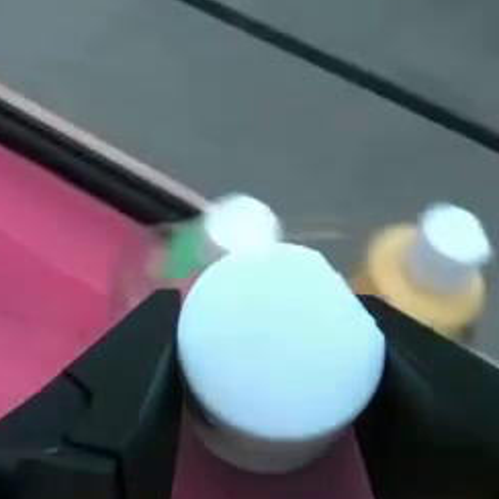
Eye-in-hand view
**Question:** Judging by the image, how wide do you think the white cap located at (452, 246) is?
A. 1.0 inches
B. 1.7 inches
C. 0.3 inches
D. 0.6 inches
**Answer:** A

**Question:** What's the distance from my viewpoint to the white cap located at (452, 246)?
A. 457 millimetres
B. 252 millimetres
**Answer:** B

